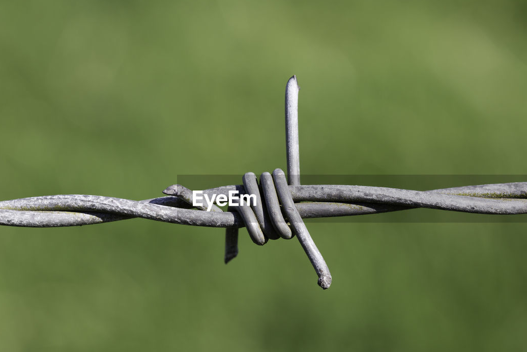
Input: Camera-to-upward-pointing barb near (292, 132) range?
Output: 110mm
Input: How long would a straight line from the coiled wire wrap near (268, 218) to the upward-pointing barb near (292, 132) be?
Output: 14mm
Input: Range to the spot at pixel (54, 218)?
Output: 113mm
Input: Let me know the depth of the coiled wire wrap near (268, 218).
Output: 112mm
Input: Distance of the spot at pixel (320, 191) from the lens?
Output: 113mm
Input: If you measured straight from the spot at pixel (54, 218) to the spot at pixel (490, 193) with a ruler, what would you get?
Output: 72mm
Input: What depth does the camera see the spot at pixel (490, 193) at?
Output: 115mm
